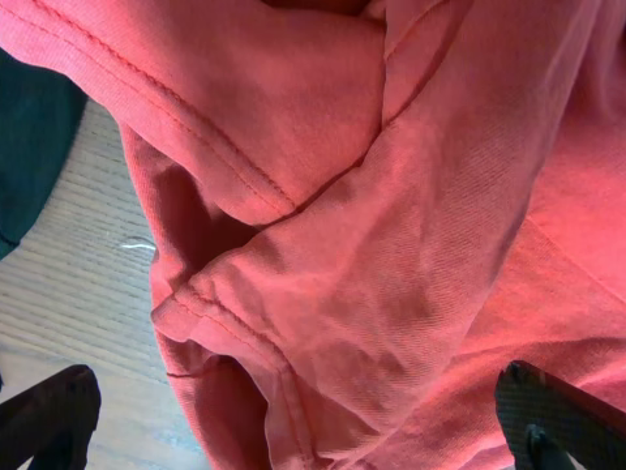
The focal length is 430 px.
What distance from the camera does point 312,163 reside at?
5.05 inches

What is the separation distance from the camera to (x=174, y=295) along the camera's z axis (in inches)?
5.60

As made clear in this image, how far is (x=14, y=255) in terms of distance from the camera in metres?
0.182

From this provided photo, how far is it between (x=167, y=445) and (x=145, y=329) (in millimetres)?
88

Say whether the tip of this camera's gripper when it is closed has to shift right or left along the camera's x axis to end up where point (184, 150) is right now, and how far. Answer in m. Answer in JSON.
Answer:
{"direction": "left", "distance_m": 0.033}

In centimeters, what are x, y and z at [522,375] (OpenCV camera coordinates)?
(4.3, 2.9, 8.8)

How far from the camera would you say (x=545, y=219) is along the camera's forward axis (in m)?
0.152

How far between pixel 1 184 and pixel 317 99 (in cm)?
12.7

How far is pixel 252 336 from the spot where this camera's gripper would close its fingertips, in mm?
54

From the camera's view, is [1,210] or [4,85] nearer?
[4,85]

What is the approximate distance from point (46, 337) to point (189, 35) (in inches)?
6.78

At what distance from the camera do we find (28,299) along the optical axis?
19.4 cm

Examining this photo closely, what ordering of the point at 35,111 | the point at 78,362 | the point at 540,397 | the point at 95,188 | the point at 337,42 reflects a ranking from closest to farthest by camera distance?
the point at 540,397, the point at 337,42, the point at 35,111, the point at 95,188, the point at 78,362

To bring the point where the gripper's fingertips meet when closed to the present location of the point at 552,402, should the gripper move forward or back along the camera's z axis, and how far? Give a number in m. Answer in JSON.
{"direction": "back", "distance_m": 0.018}

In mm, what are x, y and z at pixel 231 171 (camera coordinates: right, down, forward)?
(-24, -19, 126)

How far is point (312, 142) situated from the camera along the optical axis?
12.6cm

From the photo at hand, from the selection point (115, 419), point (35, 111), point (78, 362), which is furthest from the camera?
point (115, 419)

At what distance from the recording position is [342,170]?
5.10 inches

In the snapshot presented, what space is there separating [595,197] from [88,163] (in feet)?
0.601

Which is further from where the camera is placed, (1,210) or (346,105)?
(1,210)

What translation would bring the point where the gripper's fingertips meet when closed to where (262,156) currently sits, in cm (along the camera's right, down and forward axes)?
(-1.1, -5.7, 3.1)

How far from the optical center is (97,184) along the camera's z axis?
16.4cm

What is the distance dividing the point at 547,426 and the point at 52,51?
0.472 feet

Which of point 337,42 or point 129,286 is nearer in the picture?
point 337,42

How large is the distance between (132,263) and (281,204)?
88 millimetres

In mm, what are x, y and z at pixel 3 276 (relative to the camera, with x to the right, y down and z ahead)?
(-142, 19, 188)

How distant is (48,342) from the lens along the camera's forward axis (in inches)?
8.13
